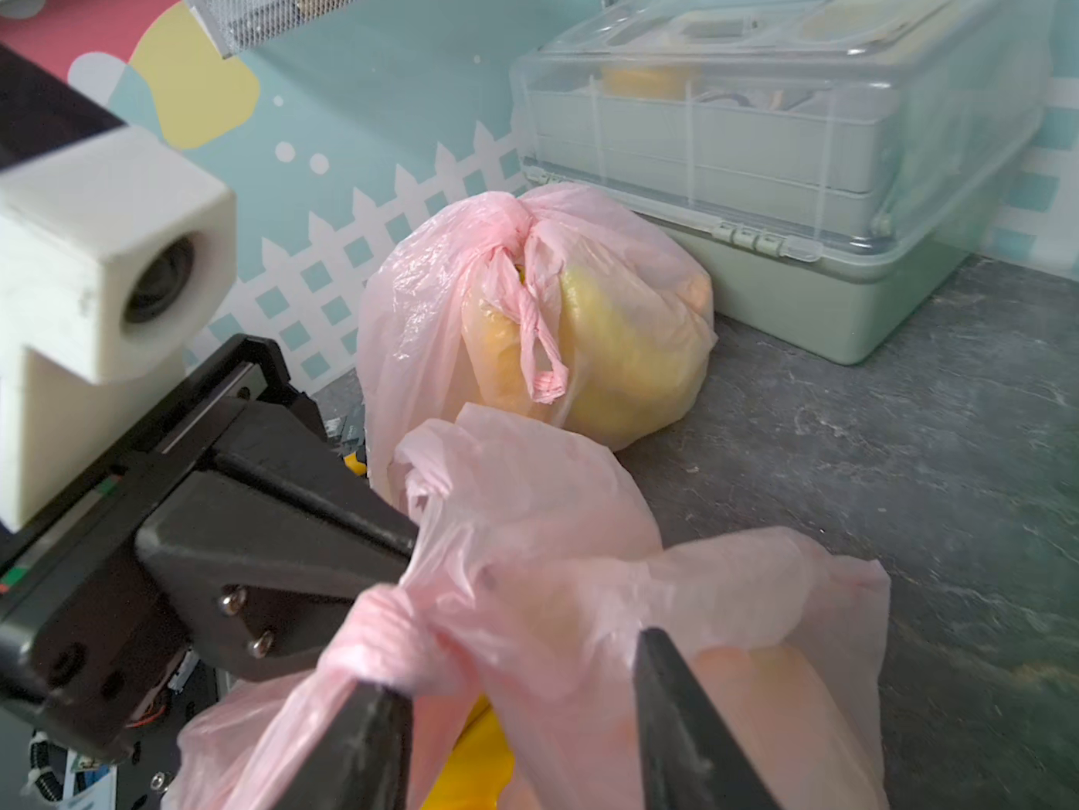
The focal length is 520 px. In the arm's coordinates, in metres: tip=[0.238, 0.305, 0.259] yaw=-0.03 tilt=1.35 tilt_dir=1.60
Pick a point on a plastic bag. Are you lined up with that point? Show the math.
Plastic bag: pixel (541, 310)
Going straight down, the gripper lands: below the image
Gap right in the image ≈ -0.006 m
Gap up in the image ≈ 0.231 m
Image right, in the arm's axes = (cos(yaw), sin(yaw)) = (cos(-0.03), sin(-0.03)) = (1.000, -0.030)
Image up, in the arm's axes = (-sin(yaw), cos(yaw)) = (0.030, 1.000)
Move = gap right × image right + gap up × image up = -0.006 × (1.000, -0.030) + 0.231 × (0.030, 1.000) = (0.001, 0.231) m
Target = tip + move = (0.238, 0.305) + (0.001, 0.231) = (0.239, 0.536) m
Length of the move = √(0.001² + 0.231²) = 0.231 m
Lined up (within 0.02 m)? 0.231 ≥ 0.02, so no
